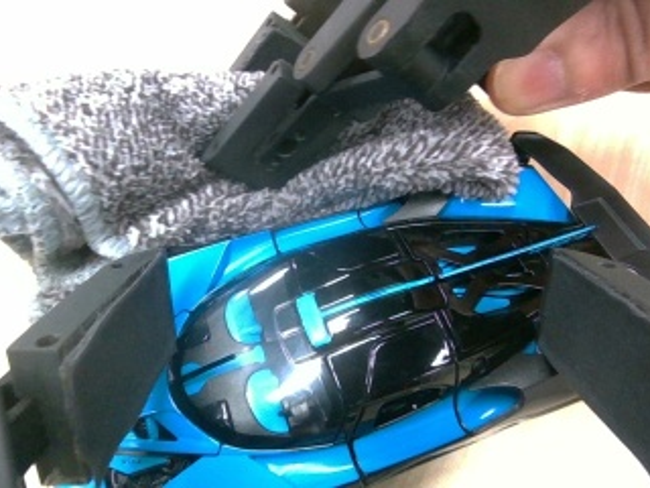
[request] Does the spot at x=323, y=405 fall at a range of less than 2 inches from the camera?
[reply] Nope.
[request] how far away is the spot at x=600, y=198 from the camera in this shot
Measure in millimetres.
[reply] About 117 millimetres.
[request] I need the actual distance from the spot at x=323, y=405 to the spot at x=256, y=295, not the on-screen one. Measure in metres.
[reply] Around 0.028 metres, point to point.
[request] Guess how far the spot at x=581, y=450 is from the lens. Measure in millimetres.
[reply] 115 millimetres or so.
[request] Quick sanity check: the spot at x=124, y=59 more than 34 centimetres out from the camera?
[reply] Nope.
